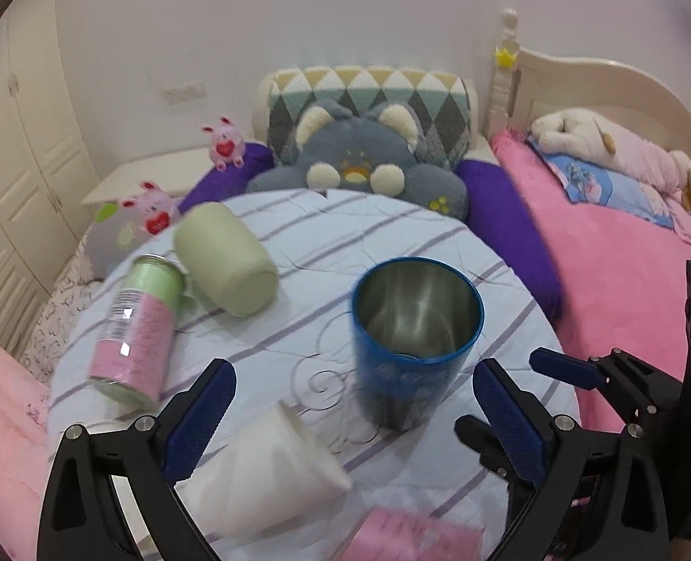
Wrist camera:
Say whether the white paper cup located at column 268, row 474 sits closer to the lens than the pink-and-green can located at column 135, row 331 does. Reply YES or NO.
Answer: YES
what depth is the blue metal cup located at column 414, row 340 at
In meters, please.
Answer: ~0.186m
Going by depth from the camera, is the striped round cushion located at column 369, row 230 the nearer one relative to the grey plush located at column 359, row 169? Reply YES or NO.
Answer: YES
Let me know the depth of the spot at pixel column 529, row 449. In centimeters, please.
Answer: ~6.1cm
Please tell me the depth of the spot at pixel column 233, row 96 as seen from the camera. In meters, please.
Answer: ~1.002m
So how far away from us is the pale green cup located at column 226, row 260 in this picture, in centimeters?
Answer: ~23.5cm
